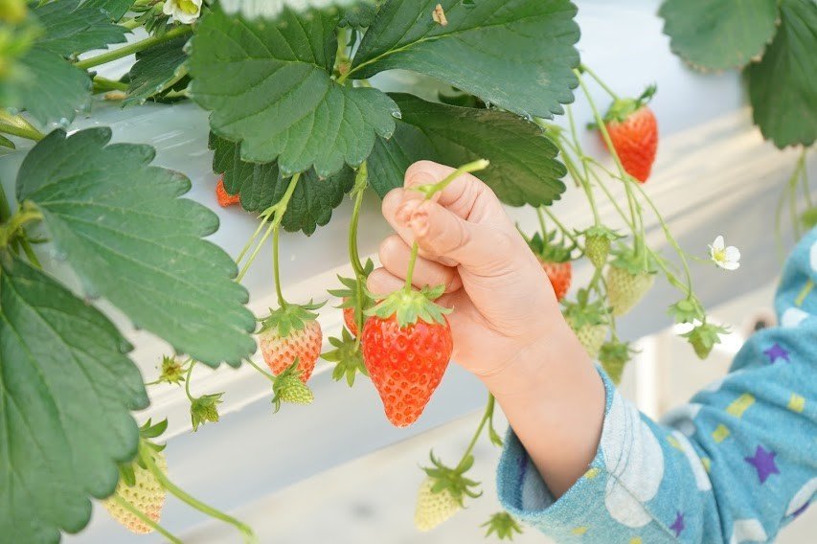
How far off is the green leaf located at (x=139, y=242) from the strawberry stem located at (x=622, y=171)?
Estimated: 228 mm.
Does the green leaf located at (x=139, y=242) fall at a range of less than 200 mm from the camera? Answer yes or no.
No
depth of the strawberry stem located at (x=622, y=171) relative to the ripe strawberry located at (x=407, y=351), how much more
About 103 mm.
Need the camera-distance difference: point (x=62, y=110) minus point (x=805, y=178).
Around -317 mm, I think.
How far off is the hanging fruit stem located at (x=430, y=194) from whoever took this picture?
The camera is 429 mm from the hanging fruit stem located at (x=430, y=194).
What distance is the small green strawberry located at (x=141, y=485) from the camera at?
I'd estimate 472 mm.
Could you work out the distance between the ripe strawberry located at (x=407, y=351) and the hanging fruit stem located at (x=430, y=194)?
roughly 66 mm
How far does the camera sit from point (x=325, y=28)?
Somewhere near 471 mm.
